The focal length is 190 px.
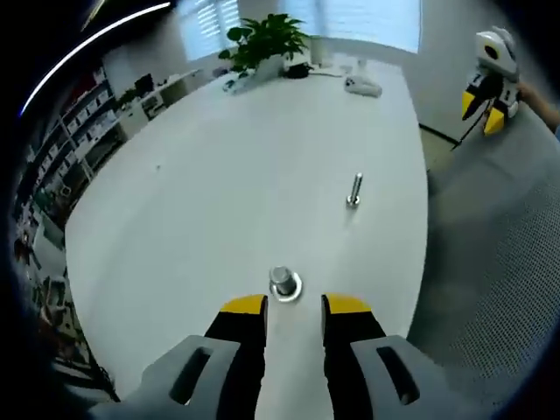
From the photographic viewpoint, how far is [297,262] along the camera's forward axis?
22.8cm

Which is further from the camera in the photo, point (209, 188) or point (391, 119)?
point (391, 119)

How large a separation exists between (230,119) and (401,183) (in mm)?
485

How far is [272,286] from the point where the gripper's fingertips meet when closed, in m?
0.090

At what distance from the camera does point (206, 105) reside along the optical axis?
0.625 m

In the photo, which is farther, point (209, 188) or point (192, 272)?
point (209, 188)

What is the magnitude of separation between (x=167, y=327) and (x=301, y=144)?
0.407m

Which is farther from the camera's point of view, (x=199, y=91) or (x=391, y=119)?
(x=199, y=91)

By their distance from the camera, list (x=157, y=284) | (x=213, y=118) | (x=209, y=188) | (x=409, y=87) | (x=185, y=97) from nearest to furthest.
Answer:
(x=157, y=284)
(x=209, y=188)
(x=213, y=118)
(x=185, y=97)
(x=409, y=87)

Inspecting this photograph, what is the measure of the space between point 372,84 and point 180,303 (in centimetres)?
80.7

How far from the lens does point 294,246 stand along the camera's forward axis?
242 mm

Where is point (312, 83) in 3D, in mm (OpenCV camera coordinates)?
(88, -536, 627)

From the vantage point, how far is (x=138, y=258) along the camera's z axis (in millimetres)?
246

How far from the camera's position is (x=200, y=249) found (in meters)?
0.250

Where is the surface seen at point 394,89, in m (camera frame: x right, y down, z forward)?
(0.456, -0.549, 0.593)

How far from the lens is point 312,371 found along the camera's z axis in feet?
0.492

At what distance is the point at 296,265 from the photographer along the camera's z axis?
0.227 metres

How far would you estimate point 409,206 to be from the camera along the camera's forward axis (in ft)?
0.843

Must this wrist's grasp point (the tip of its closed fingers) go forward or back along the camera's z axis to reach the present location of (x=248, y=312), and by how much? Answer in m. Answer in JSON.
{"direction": "back", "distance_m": 0.039}

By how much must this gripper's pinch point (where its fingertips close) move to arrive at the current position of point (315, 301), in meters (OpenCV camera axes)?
(0.031, 0.053, 0.075)

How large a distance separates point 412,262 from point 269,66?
0.910 meters

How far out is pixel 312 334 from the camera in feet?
0.579

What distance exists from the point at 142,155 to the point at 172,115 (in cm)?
32.4

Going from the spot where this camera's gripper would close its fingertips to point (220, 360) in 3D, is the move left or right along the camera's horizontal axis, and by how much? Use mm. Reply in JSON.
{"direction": "left", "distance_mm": 23}

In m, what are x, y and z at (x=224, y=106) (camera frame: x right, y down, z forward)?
(-0.248, -0.395, 0.570)

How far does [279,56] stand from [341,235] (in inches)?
34.02

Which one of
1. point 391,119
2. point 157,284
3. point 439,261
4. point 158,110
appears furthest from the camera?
point 158,110
